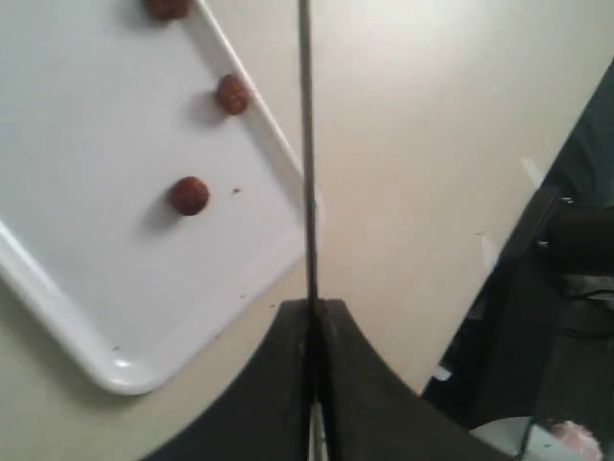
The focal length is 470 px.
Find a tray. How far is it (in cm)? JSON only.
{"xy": [86, 125], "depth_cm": 27.3}
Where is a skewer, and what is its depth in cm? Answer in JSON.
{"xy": [305, 145], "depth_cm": 35.8}
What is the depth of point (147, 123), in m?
0.293
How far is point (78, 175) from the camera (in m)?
0.270
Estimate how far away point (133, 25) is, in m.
0.290
